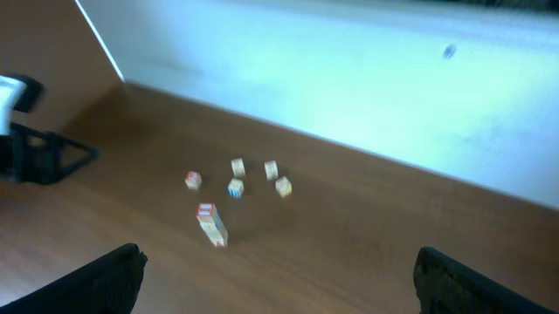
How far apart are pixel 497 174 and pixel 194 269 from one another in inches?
29.28

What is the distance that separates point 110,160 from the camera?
0.840m

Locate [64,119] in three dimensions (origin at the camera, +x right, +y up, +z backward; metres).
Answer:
(-0.724, 0.124, -0.954)

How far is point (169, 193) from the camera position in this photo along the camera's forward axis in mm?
756

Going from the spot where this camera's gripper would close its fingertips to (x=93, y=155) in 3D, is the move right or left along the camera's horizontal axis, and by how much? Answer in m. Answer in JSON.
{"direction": "left", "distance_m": 0.272}

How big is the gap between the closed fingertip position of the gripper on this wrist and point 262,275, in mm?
562

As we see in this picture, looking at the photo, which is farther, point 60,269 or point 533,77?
point 60,269

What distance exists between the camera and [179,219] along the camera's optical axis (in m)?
0.705

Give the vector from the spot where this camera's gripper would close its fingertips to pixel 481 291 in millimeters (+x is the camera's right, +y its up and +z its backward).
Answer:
(48, 3, 29)

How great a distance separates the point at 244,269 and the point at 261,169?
0.897 ft

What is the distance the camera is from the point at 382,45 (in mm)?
575

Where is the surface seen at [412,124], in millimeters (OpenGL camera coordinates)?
(326, 77, -679)

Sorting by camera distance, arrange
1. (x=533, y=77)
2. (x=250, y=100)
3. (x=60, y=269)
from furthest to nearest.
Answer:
1. (x=250, y=100)
2. (x=60, y=269)
3. (x=533, y=77)

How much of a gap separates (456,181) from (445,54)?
1.195 feet

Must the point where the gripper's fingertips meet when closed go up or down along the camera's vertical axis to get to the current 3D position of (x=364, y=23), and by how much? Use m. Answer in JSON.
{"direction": "up", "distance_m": 0.298}

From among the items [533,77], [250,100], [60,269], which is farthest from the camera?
[250,100]

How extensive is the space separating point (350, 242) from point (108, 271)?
633 millimetres

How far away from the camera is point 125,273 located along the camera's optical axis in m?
0.085

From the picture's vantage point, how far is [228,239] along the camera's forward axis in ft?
2.182

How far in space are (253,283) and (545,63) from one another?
0.672 meters

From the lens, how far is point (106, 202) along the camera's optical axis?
74.5 cm

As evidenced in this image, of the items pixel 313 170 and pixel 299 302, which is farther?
pixel 313 170

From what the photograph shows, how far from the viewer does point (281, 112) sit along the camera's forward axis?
2.792 ft

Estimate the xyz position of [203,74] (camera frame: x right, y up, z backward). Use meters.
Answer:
(-0.231, 0.256, -0.885)

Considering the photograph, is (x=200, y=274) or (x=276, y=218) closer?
(x=200, y=274)

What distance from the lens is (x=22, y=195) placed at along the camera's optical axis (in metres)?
0.773

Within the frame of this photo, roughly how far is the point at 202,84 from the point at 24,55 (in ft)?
1.643
